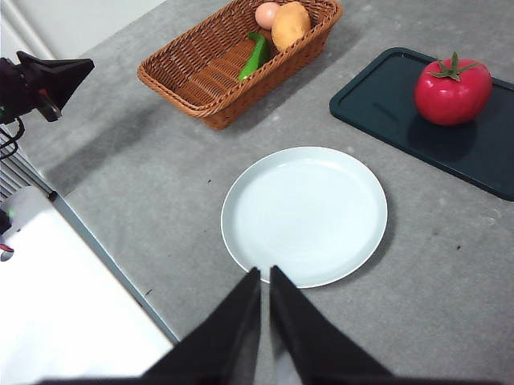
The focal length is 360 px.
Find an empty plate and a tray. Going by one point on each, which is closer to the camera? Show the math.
Empty plate: pixel (265, 208), depth ≈ 42.9 cm
Tray: pixel (377, 109), depth ≈ 48.4 cm
Compare the depths: 42.9 < 48.4
Closer to the camera: empty plate
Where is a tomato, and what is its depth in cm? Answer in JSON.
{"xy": [451, 90], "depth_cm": 39.8}
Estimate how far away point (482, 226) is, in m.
0.37
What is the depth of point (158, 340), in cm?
37.0
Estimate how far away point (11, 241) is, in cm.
48.5
